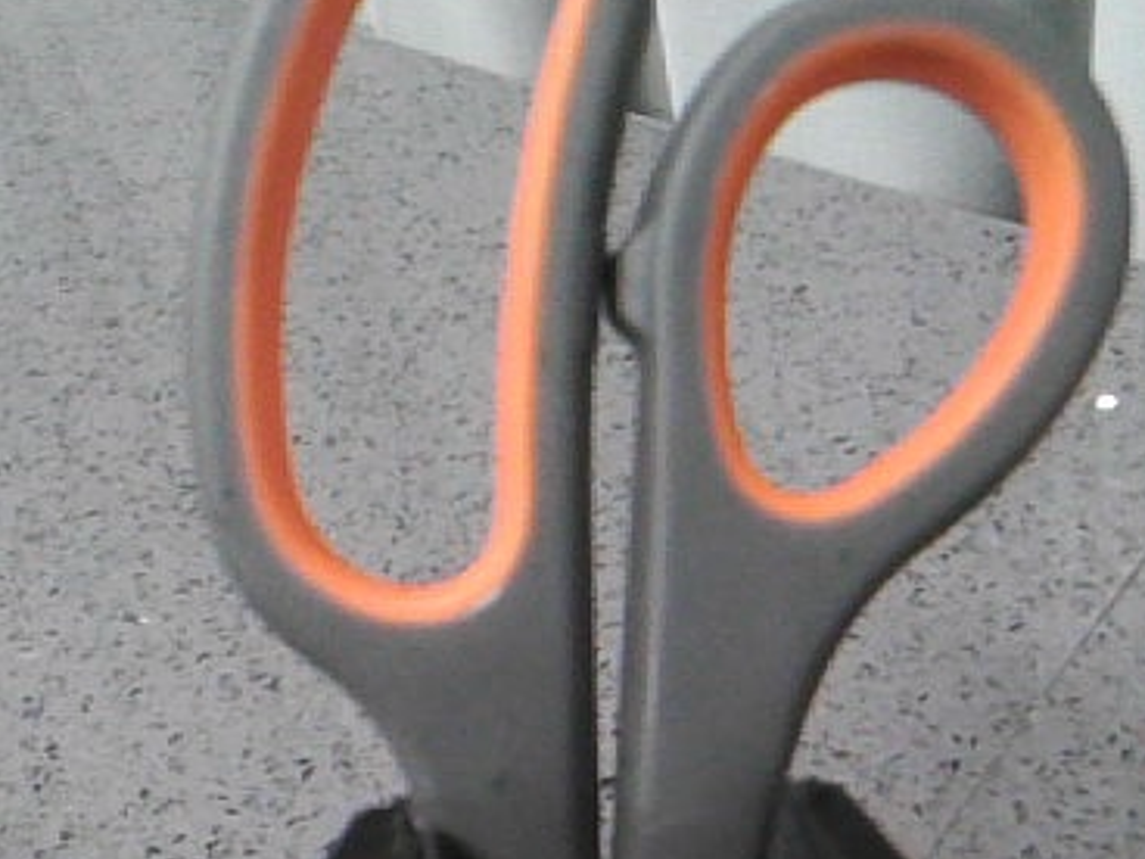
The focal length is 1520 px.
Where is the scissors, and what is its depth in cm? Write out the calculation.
Position in the image: (754, 571)
Edge pixels: (200, 271), (861, 605)
Size in the image = √((861 − 200)² + (605 − 271)²) = 741 px
True size ≈ 5.1 cm
Distance from the camera = focal length × true size / size in the image = 1520 × 5.1 / 741 = 10.5 cm
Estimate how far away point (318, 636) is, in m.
0.100
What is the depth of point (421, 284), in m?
0.381
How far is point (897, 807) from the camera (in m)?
0.255
